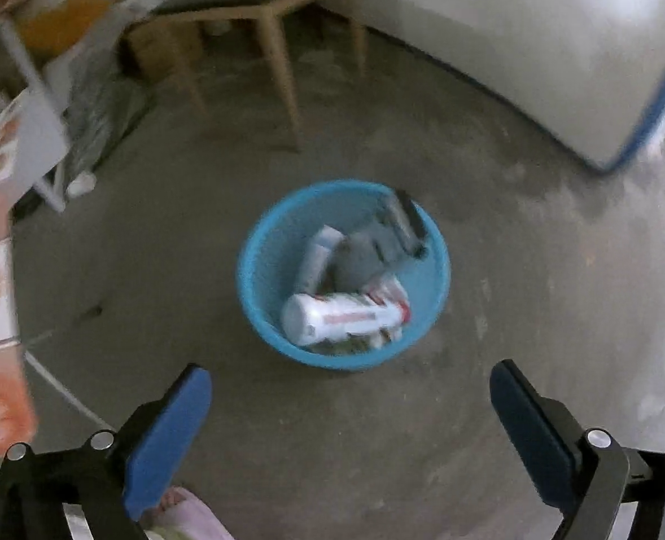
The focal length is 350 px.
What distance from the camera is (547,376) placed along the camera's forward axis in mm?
511

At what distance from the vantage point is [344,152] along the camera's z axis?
31.76 inches

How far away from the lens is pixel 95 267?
0.730 m

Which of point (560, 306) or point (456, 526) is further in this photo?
point (560, 306)

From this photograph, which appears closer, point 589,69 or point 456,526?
point 456,526

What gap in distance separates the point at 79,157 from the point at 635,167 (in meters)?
1.780

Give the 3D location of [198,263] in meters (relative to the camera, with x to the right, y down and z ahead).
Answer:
(-0.285, -0.015, 0.697)

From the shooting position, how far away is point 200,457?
507 millimetres

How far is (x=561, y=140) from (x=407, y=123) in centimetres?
42.8

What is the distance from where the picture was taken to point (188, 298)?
659 mm

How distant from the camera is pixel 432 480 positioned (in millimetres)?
458

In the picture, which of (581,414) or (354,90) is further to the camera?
(354,90)

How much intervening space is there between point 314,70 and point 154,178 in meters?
0.625

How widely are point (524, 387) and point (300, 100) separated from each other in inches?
40.08

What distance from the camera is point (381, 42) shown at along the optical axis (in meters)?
1.100

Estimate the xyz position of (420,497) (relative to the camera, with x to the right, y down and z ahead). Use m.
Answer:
(0.133, 0.358, 0.447)

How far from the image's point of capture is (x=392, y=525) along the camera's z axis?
0.429 m
